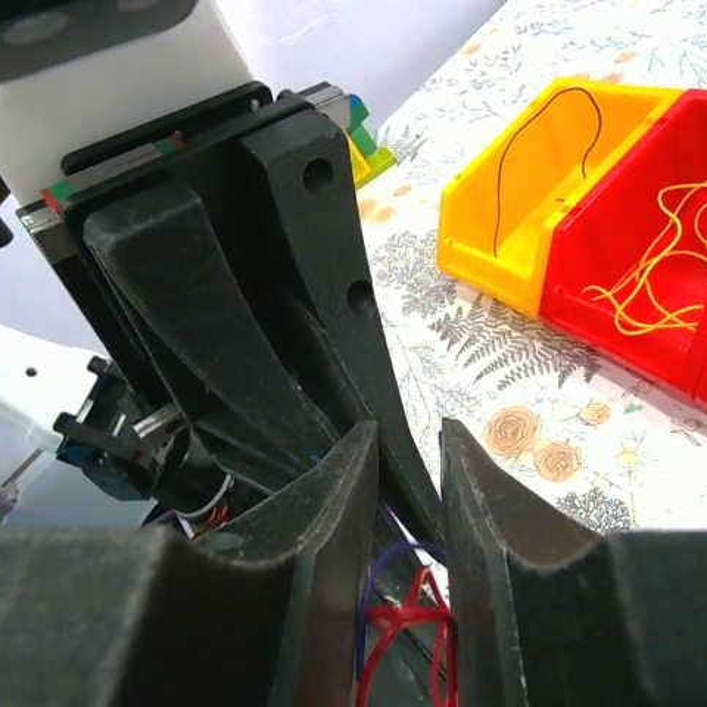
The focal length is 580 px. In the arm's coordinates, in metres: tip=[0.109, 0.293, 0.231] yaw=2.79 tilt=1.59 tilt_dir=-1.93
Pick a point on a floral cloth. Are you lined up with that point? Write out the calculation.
Floral cloth: pixel (625, 457)
Going straight down, the gripper lands at: (614, 643)
Error right in the picture ≈ 0.029 m
Error up in the picture ≈ 0.100 m
Picture right, in the arm's axes = (cos(yaw), sin(yaw)) = (cos(2.79), sin(2.79)) = (-0.939, 0.344)
Picture up, in the arm's axes = (-sin(yaw), cos(yaw)) = (-0.344, -0.939)
Move = error right · picture right + error up · picture up = 0.029 · (-0.939, 0.344) + 0.100 · (-0.344, -0.939) = (-0.062, -0.084) m
Target = tip + move = (0.109, 0.293) + (-0.062, -0.084) = (0.047, 0.209) m
Distance to move = √((-0.062)² + (-0.084)²) = 0.104 m
Lined up (within 0.02 m)? 0.104 ≥ 0.02, so no
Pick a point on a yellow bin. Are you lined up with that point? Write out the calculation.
Yellow bin: pixel (504, 205)
Going straight down, the gripper lands at: (614, 643)
Error right in the picture ≈ -0.006 m
Error up in the picture ≈ 0.333 m
Picture right, in the arm's axes = (cos(yaw), sin(yaw)) = (cos(2.79), sin(2.79)) = (-0.939, 0.344)
Picture up, in the arm's axes = (-sin(yaw), cos(yaw)) = (-0.344, -0.939)
Move = error right · picture right + error up · picture up = -0.006 · (-0.939, 0.344) + 0.333 · (-0.344, -0.939) = (-0.109, -0.315) m
Target = tip + move = (0.109, 0.293) + (-0.109, -0.315) = (0.000, -0.022) m
Distance to move = √((-0.109)² + (-0.315)²) = 0.333 m
Lined up (within 0.02 m)? 0.333 ≥ 0.02, so no
